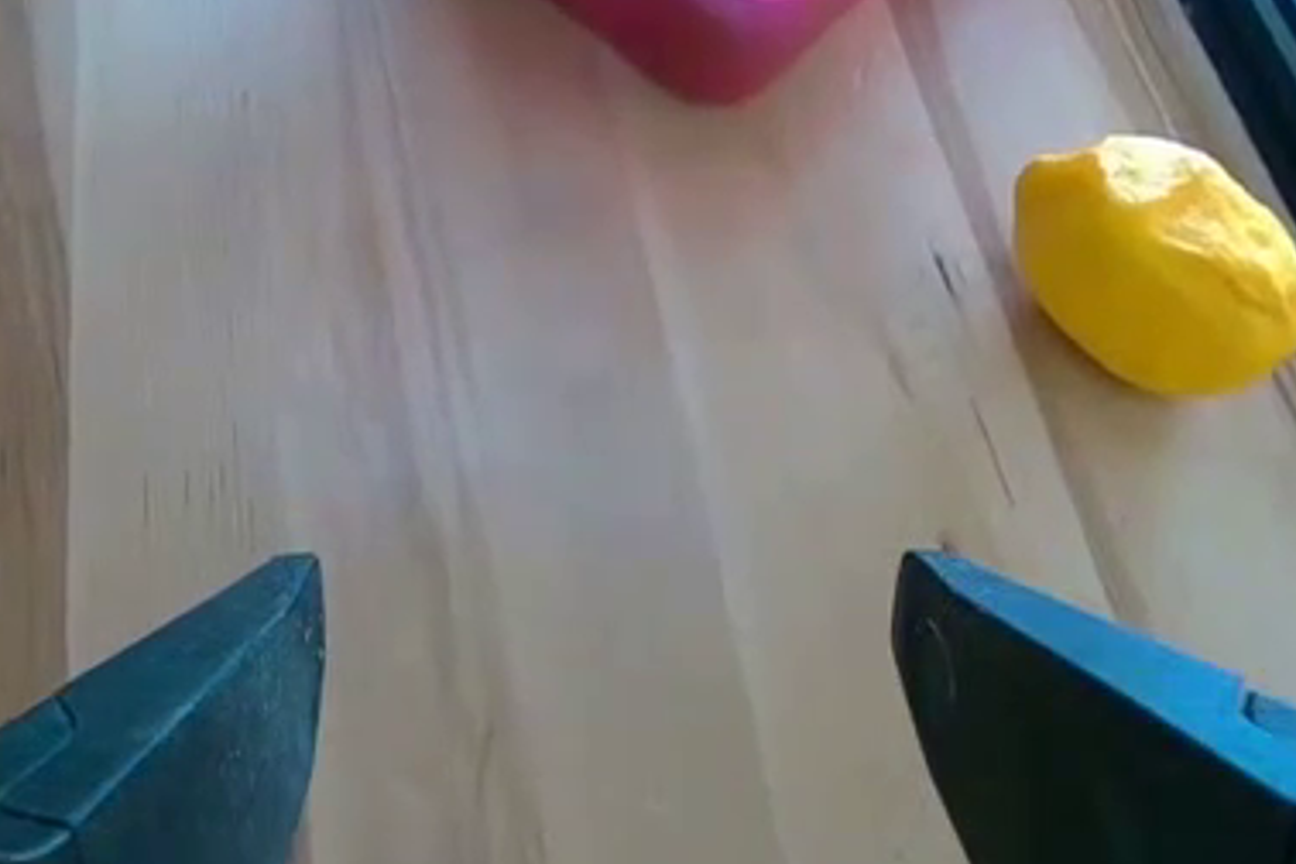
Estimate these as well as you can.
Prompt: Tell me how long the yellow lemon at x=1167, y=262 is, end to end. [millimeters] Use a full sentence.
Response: Taking its longest dimension, the yellow lemon at x=1167, y=262 measures about 67 millimetres.

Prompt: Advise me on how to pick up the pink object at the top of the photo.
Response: Move the gripper forward until the whole object is in view, then close the jaws gently around its sides.

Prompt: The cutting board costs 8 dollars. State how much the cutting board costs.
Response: The cutting board costs 8 dollars.

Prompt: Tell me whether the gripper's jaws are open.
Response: Yes, the gripper's jaws are spread apart.

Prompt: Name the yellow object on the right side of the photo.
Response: A lemon

